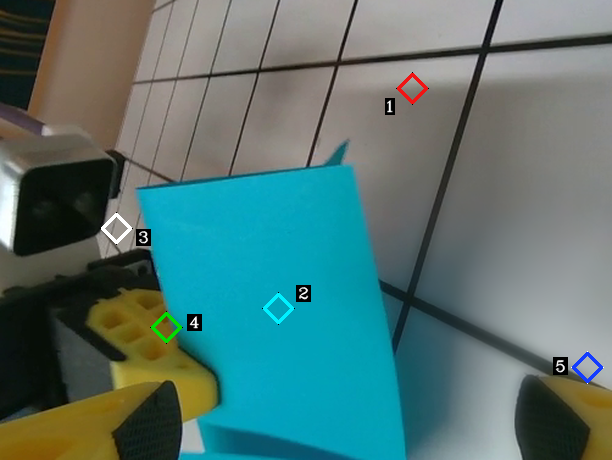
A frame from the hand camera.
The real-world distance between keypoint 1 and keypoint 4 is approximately 0.147 m.
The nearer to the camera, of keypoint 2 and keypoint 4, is keypoint 2.
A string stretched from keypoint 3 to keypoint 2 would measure 0.489 m.
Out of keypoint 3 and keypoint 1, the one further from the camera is keypoint 3.
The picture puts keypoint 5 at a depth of 0.128 m.
